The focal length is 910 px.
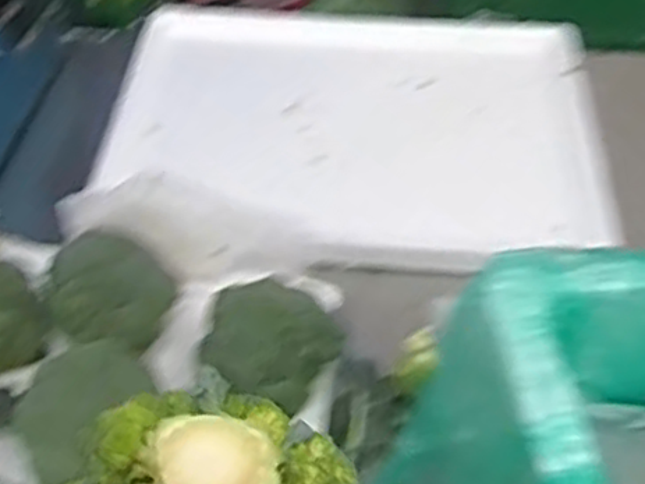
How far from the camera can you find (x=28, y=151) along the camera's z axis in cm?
108.9

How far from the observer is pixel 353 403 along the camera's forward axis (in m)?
0.82

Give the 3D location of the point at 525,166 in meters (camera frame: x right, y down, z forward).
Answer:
(0.219, -0.082, 1.005)

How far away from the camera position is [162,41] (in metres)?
1.13

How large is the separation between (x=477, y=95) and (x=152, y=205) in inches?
17.46

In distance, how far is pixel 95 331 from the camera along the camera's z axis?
2.548 feet

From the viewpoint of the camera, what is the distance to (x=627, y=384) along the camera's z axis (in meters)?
0.66

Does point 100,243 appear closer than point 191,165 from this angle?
Yes

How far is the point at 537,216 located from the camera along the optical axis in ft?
3.12

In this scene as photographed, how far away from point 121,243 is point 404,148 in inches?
14.84

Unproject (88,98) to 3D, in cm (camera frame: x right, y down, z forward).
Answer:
(-32.2, -19.8, 122.4)

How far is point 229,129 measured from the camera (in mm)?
1055

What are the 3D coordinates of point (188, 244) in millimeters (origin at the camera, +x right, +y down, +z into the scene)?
(-125, 3, 843)

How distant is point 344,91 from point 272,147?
128 mm

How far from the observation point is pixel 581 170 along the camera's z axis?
99.3cm

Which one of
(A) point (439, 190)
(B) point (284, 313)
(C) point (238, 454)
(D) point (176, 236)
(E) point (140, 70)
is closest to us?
(C) point (238, 454)

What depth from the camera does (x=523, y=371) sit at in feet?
1.85

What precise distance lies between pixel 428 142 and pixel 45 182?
18.74 inches

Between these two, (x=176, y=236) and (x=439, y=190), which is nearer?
(x=176, y=236)

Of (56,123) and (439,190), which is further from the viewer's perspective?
(56,123)

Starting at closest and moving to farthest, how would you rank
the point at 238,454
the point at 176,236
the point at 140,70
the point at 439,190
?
the point at 238,454, the point at 176,236, the point at 439,190, the point at 140,70

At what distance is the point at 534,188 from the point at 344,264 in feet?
0.71

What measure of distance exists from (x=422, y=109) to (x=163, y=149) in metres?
0.31
